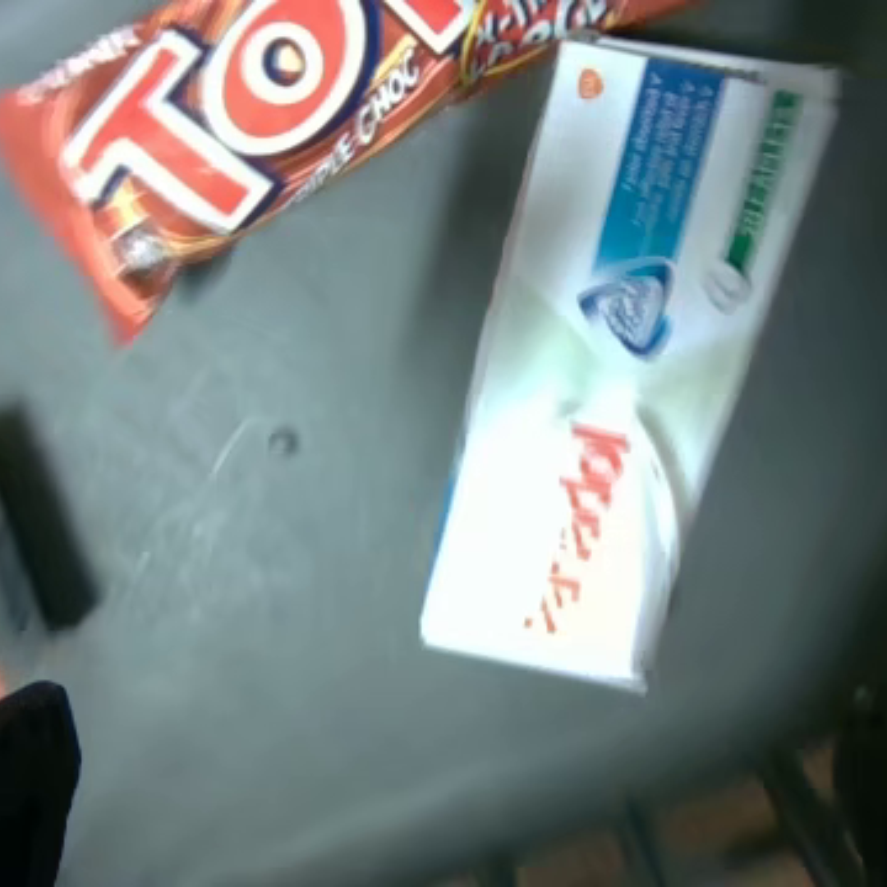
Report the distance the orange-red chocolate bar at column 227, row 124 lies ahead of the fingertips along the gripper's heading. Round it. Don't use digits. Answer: eight centimetres
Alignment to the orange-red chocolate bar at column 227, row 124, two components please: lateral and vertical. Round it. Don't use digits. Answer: four centimetres left, six centimetres up
